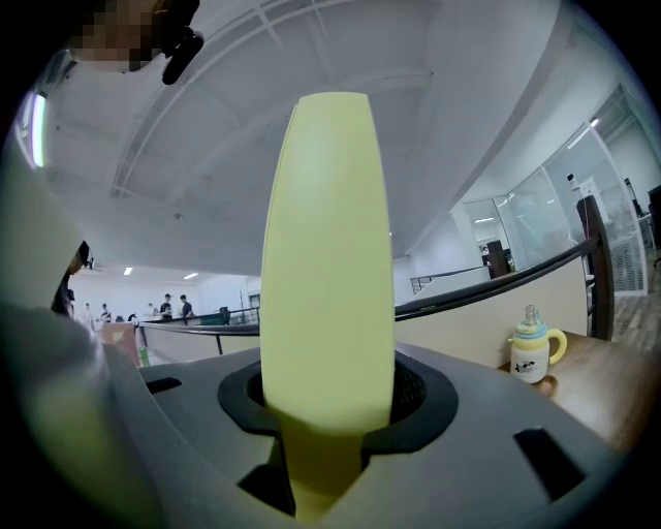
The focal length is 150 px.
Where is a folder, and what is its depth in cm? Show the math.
Location: (328, 278)
Opposite edges: (260, 306), (394, 306)
Size in the image = 394 - 260 = 134 px
Real size: about 5.6 cm
Depth = focal length * real size / size in the image = 150 * 5.6 / 134 = 6.3 cm
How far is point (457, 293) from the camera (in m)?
0.447
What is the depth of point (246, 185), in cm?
268.4
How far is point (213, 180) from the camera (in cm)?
223.6
